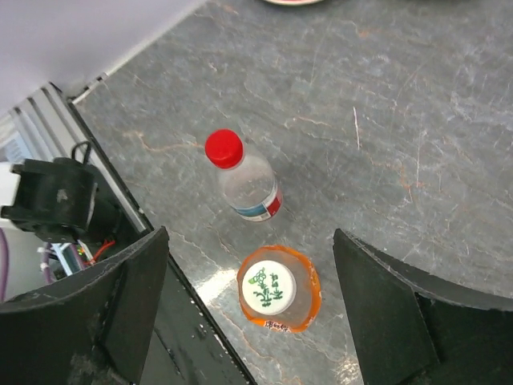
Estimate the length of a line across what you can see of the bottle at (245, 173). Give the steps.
Physical size: about 5.6 cm
Opposite edges: (219, 184), (268, 164)
Apparent size = sqrt((268 - 219)^2 + (184 - 164)^2) = 53 px
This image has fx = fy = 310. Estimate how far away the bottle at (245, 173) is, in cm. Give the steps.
Depth = focal length * physical size / apparent size = 310 * 5.6 / 53 = 32.8 cm
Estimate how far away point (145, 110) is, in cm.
51.4
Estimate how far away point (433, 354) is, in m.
0.068
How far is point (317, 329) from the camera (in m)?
0.366
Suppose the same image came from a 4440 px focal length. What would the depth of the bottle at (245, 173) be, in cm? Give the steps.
Depth = focal length * physical size / apparent size = 4440 * 5.6 / 53 = 469.1 cm
